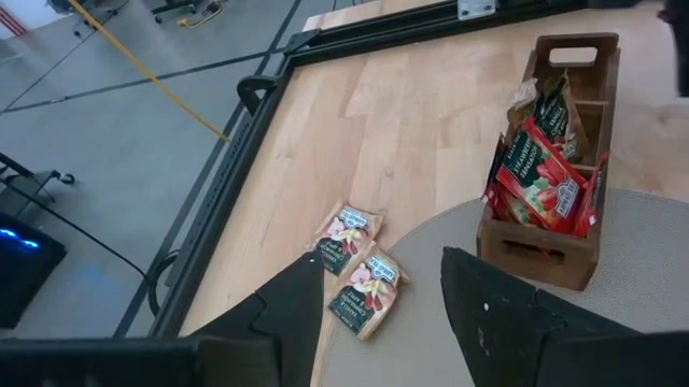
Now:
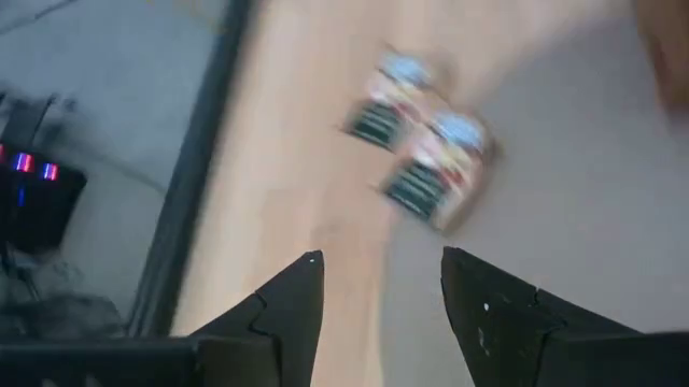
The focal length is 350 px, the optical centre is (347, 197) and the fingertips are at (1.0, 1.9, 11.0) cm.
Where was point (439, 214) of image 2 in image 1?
[363, 329]
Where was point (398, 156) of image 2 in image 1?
[341, 282]
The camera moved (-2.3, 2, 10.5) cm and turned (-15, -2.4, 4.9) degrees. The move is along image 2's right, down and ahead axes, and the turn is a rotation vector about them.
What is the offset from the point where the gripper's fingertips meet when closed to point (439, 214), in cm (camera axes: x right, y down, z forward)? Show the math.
In image 1: (363, 329)
Lens distortion: small
With the camera's turn undone = (363, 329) rotated by (15, 2.4, -4.9) degrees = (383, 230)
Shift in x = 383 − 439 = -56 px
Pixels from centre = 383 − 347 = 36 px
Depth = (focal length × move right − pixels from centre × move ahead) ÷ shift = (350 × (-2.3) − 36 × 10.5) ÷ (-56) = (-805 − 378) ÷ (-56) = -1183 ÷ (-56) = 21.1 cm
Right of the camera = (x − centre x) × depth ÷ focal length = (439 − 347) × 21.1 ÷ 350 = 5.5 cm
Down from the camera = (y − centre y) × depth ÷ focal length = (214 − 197) × 21.1 ÷ 350 = 1.0 cm
From the fingertips = (right, down, depth) − fingertips = (5.5, 1.0, 21.1) − (1.0, 1.9, 11.0) = (4.5, -0.9, 10.1) cm
Is that point where the fingertips would close? no
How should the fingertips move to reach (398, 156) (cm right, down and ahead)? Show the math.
In image 1: (341, 282)
Lens distortion: small
With the camera's turn undone = (341, 282) rotated by (15, 2.4, -4.9) degrees = (359, 188)
Shift in x = 359 − 398 = -39 px
Pixels from centre = 359 − 347 = 12 px
Depth = (focal length × move right − pixels from centre × move ahead) ÷ shift = (350 × (-2.3) − 12 × 10.5) ÷ (-39) = (-805 − 126) ÷ (-39) = -931 ÷ (-39) = 23.9 cm
Right of the camera = (x − centre x) × depth ÷ focal length = (398 − 347) × 23.9 ÷ 350 = 3.5 cm
Down from the camera = (y − centre y) × depth ÷ focal length = (156 − 197) × 23.9 ÷ 350 = -2.8 cm
From the fingertips = (right, down, depth) − fingertips = (3.5, -2.8, 23.9) − (1.0, 1.9, 11.0) = (2.5, -4.7, 12.9) cm
Is that point where the fingertips would close? no
